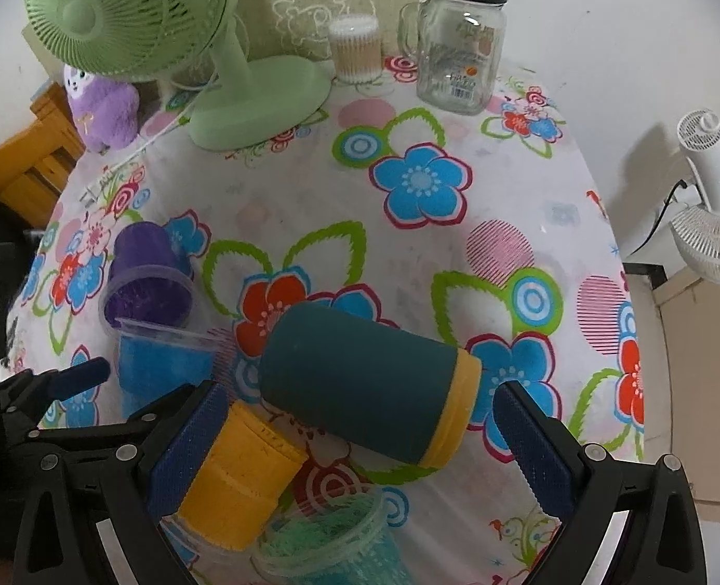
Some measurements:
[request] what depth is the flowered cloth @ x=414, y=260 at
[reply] 22.3 cm.
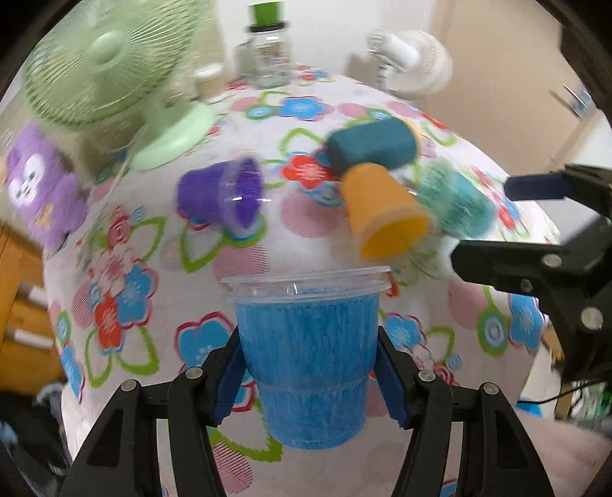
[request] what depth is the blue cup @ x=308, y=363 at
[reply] 7.7 cm.
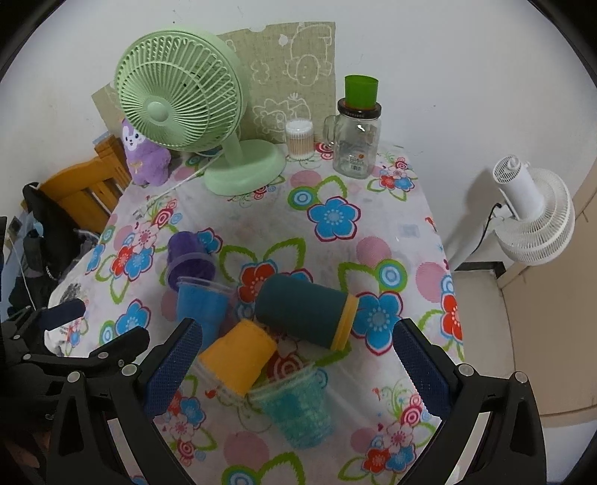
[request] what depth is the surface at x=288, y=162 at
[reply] 44.8 cm.
